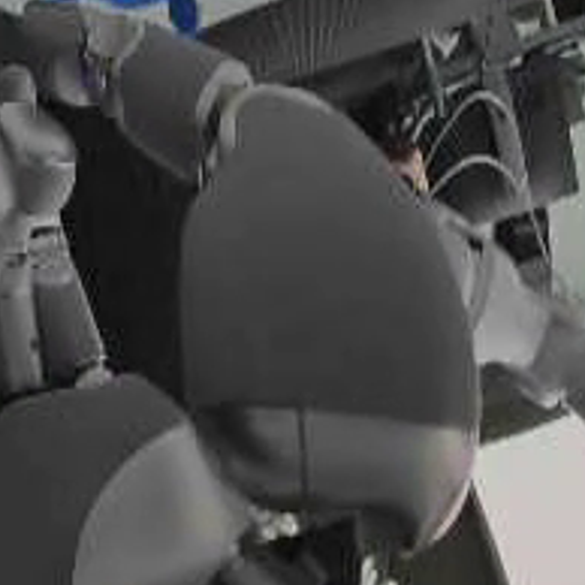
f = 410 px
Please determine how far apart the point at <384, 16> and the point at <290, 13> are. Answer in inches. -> roughly 6.8 in
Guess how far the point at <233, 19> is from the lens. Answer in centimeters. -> roughly 31.2 cm
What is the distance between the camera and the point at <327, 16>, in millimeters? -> roughly 392 mm
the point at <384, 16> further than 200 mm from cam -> yes
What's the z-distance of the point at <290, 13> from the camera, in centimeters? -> roughly 34.5 cm
